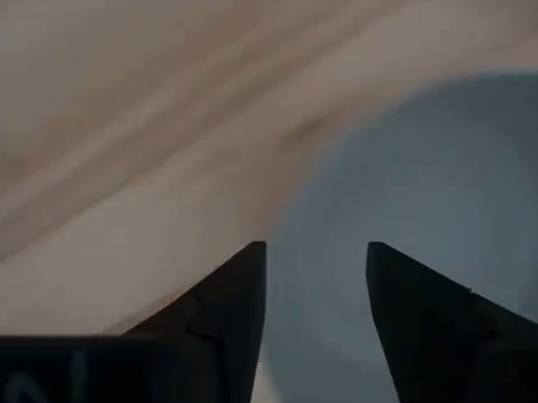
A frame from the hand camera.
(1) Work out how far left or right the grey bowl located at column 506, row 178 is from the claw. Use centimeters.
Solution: Right by 9.5cm
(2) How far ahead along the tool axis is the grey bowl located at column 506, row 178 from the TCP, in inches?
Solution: 3.2in
